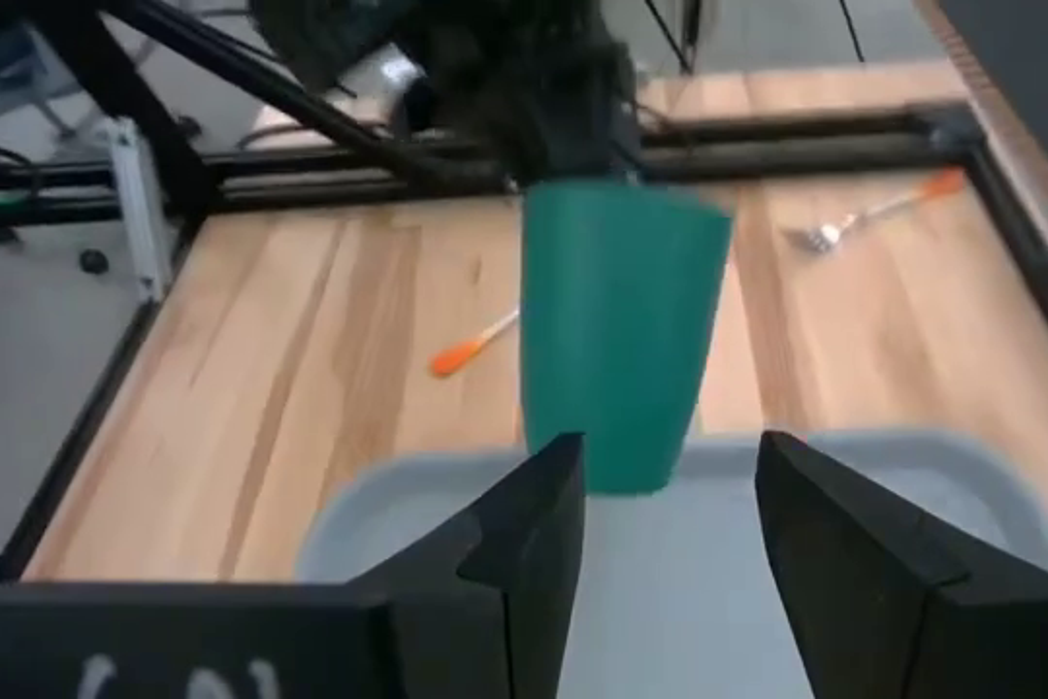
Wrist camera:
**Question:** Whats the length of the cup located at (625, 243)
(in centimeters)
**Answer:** 10.1 cm.

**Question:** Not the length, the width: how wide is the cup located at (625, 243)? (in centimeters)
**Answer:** 6.4 cm.

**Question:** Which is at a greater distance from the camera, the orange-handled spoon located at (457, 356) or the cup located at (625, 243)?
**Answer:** The orange-handled spoon.

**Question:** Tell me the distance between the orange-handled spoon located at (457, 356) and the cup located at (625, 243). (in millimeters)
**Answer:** 323 mm.

